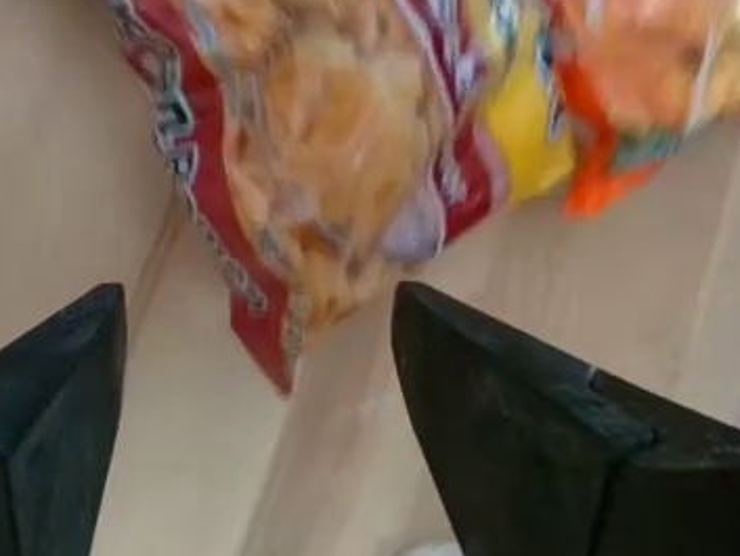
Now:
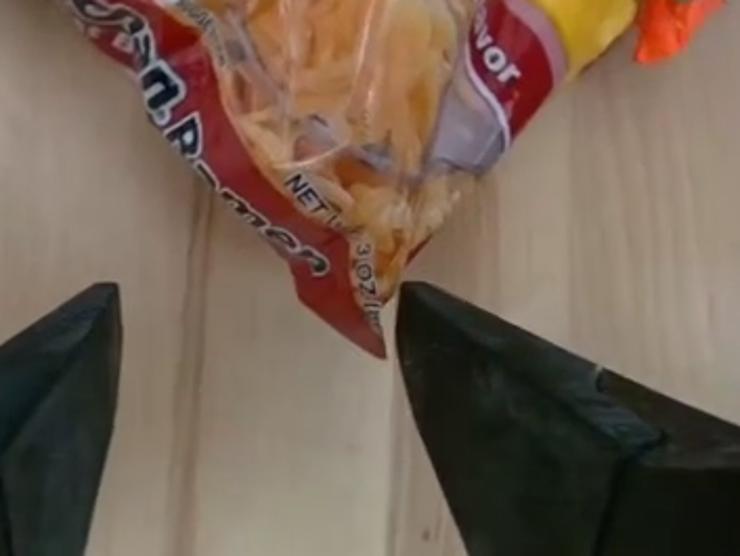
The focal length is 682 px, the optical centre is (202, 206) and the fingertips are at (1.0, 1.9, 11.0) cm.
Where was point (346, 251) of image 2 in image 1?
[284, 300]
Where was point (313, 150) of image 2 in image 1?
[285, 211]
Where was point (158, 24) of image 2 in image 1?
[188, 62]
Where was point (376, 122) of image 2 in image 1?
[343, 206]
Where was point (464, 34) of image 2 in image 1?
[433, 152]
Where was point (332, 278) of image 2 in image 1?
[266, 317]
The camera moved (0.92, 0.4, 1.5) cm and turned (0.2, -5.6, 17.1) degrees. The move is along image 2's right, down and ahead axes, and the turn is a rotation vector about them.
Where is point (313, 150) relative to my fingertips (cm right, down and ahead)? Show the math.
Match in image 1: (285, 211)
Lens distortion: small
Without the rotation = (285, 211) rotated by (-0.2, 5.6, -17.1) degrees = (351, 178)
Disparity in x = 351 − 313 = 38 px
Pixels from centre = 351 − 202 = 149 px
Depth = (focal length × move right − pixels from centre × move ahead) / disparity = (682 × 0.92 − 149 × 1.5) / 38 = (627.44 − 223.5) / 38 = 403.94 / 38 = 10.6 cm
Right of the camera = (x − centre x) × depth / focal length = (313 − 202) × 10.6 / 682 = 1.7 cm
Down from the camera = (y − centre y) × depth / focal length = (150 − 206) × 10.6 / 682 = -0.9 cm
From the fingertips = (right, down, depth) − fingertips = (1.7, -0.9, 10.6) − (1.0, 1.9, 11.0) = (0.7, -2.8, -0.4) cm
If I closed now, would that point be between the fingertips? no
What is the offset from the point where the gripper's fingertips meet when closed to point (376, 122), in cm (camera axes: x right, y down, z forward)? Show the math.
Match in image 1: (343, 206)
Lens distortion: small
Without the rotation = (343, 206) rotated by (-0.2, 5.6, -17.1) degrees = (407, 156)
Disparity in y = 156 − 122 = 34 px
Pixels from centre = 156 − 206 = -50 px
Depth = (focal length × move down − pixels from centre × move ahead) / disparity = (682 × 0.4 − (-50) × 1.5) / 34 = (272.8 − (-75)) / 34 = 347.8 / 34 = 10.2 cm
Right of the camera = (x − centre x) × depth / focal length = (376 − 202) × 10.2 / 682 = 2.6 cm
Down from the camera = (y − centre y) × depth / focal length = (122 − 206) × 10.2 / 682 = -1.3 cm
From the fingertips = (right, down, depth) − fingertips = (2.6, -1.3, 10.2) − (1.0, 1.9, 11.0) = (1.6, -3.2, -0.8) cm
If I closed now, would that point be between the fingertips? no
